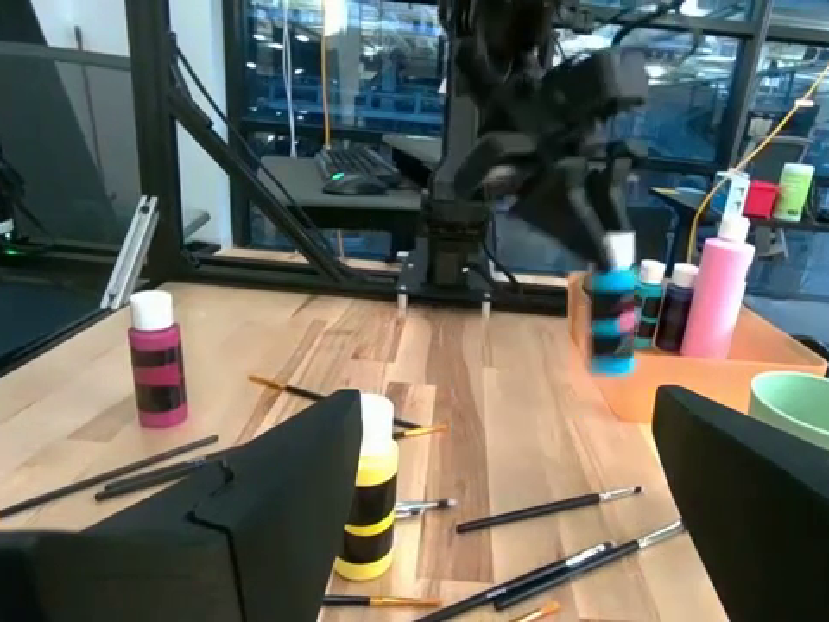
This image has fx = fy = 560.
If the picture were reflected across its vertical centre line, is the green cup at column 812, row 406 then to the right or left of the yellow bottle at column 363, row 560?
left
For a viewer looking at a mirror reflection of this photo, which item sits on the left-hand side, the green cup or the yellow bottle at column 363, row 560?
the green cup
